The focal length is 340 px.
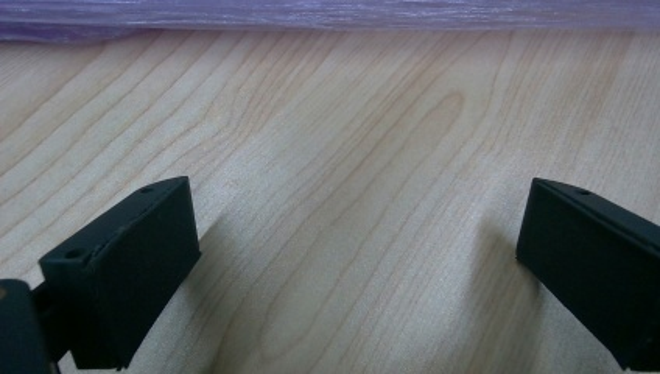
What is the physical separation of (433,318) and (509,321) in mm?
20

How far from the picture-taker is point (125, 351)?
0.060m

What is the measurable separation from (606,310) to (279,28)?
133 millimetres

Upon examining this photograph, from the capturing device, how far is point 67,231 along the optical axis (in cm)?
9.9

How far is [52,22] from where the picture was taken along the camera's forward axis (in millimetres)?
131

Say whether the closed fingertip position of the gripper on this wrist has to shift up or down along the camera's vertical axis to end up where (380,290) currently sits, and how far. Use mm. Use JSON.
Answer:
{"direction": "down", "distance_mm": 21}

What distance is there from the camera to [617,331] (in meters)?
0.063

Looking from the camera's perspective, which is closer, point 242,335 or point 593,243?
point 593,243

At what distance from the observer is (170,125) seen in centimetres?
11.5

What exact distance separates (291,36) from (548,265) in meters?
0.115

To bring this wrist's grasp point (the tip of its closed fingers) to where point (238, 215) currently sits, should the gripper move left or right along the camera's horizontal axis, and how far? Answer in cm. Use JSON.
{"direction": "left", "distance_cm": 3.7}

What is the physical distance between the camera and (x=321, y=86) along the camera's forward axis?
0.400ft

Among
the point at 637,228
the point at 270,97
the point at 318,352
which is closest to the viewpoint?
the point at 637,228

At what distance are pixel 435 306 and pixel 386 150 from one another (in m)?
0.049

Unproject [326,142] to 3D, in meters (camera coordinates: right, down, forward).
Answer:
(-0.001, -0.015, 0.112)

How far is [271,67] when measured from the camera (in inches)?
4.94

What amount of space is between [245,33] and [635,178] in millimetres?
145

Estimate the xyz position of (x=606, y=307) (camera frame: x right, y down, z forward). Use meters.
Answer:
(0.053, 0.023, 0.065)

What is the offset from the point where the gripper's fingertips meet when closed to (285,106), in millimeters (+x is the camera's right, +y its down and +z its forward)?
(-25, -36, 5)

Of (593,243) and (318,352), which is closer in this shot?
(593,243)

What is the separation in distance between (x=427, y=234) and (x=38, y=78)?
148 millimetres

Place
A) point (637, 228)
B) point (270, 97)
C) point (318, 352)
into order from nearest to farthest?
point (637, 228) → point (318, 352) → point (270, 97)

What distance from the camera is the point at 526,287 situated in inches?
3.66

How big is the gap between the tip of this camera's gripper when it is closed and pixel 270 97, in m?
0.050

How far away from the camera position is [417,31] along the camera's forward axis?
0.436ft

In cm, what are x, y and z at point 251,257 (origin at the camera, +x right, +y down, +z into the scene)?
(-2.2, 2.0, 9.6)

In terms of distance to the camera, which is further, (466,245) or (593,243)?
(466,245)
